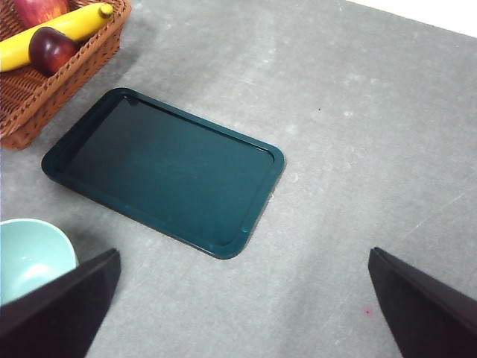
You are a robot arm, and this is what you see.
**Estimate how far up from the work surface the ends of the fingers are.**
234 mm

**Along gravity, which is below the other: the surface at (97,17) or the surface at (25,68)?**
The surface at (25,68)

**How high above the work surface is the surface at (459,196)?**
0 mm

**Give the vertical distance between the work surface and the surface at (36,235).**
34 mm

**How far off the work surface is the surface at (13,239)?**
32 mm

